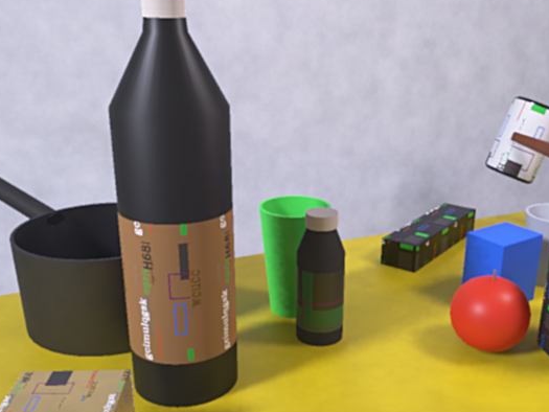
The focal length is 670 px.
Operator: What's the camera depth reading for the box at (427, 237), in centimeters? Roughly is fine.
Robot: 81 cm
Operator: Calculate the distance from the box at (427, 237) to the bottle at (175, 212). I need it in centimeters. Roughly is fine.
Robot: 41 cm
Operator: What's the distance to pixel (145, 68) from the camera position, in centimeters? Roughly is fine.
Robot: 47 cm
